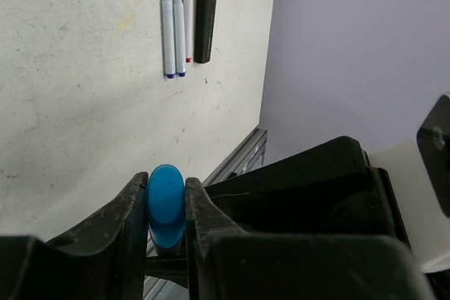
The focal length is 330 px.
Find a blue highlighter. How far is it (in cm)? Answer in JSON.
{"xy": [165, 191], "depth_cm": 12.4}
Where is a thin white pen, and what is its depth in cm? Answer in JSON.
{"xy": [178, 2], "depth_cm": 30.1}
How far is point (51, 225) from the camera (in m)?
0.233
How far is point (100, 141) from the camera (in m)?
0.258
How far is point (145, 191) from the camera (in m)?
0.125
